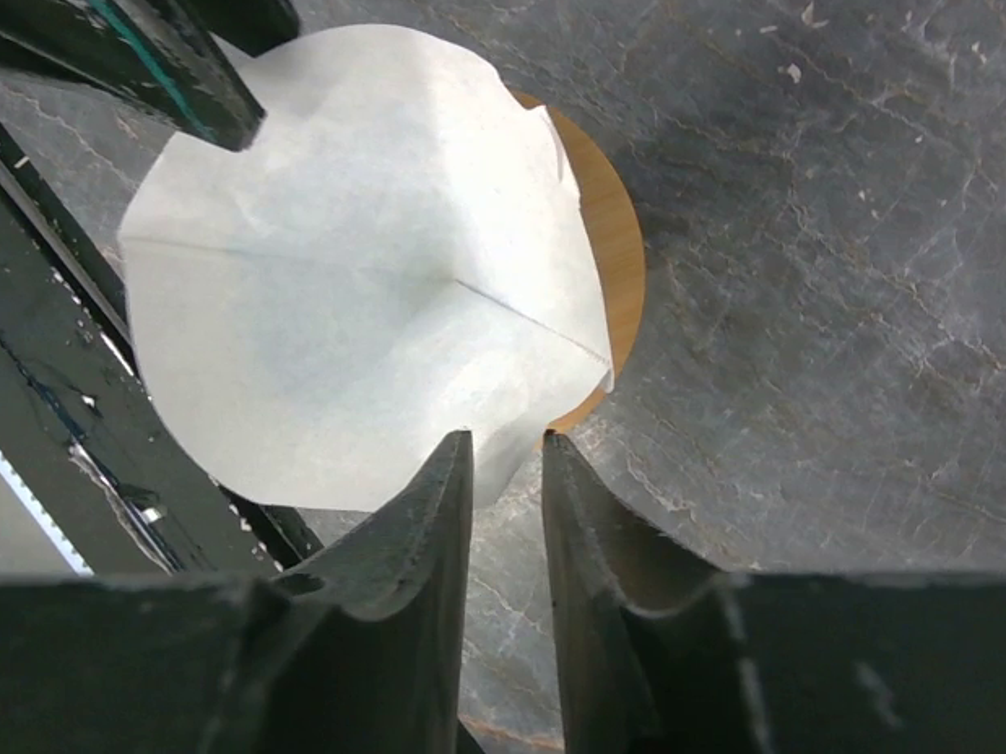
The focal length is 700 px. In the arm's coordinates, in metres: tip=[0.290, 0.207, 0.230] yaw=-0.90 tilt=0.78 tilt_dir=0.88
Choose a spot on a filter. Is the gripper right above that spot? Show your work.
Filter: pixel (350, 283)
Spot straight below the gripper: (506, 448)
Error right in the image ≈ -0.043 m
Error up in the image ≈ 0.034 m
Image right, in the arm's axes = (cos(yaw), sin(yaw)) = (cos(-0.90), sin(-0.90)) = (0.622, -0.783)
Image up, in the arm's axes = (-sin(yaw), cos(yaw)) = (0.783, 0.622)
Move = error right * image right + error up * image up = -0.043 * (0.622, -0.783) + 0.034 * (0.783, 0.622) = (0.000, 0.055) m
New position = tip + move = (0.290, 0.207) + (0.000, 0.055) = (0.290, 0.262) m
Length of the move = sqrt(0.000^2 + 0.055^2) = 0.055 m
Lined up (within 0.02 m)? 0.055 >= 0.02, so no
